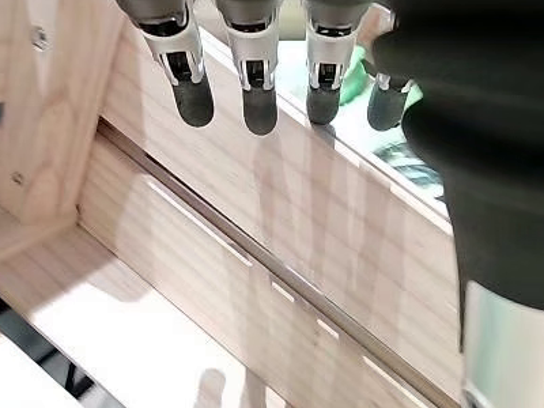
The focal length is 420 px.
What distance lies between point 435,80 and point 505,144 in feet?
0.04

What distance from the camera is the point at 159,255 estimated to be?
0.930 feet

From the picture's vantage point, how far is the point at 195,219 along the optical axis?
257 mm

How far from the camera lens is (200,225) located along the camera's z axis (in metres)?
0.26

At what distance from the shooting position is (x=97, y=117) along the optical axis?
253 millimetres

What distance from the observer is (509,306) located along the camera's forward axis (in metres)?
0.06

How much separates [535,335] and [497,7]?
0.04m

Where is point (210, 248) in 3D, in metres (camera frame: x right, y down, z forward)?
(-0.038, 0.027, 0.260)

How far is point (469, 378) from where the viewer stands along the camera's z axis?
0.07 metres

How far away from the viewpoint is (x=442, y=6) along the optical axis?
0.167ft

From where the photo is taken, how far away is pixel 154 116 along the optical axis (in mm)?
239

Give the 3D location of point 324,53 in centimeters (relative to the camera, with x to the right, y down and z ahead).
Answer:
(1.9, -5.4, 15.8)

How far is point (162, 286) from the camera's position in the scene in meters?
0.29

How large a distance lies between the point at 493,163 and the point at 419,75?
1.5cm

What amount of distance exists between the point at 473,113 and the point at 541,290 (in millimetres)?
26

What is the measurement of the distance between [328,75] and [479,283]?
0.12 meters

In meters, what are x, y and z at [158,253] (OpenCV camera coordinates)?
(-0.075, 0.033, 0.284)
